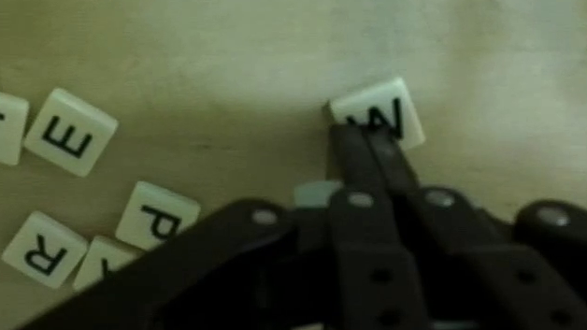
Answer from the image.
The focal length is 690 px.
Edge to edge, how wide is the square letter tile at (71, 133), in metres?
About 0.019 m.
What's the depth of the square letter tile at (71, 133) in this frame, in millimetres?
About 179 mm.
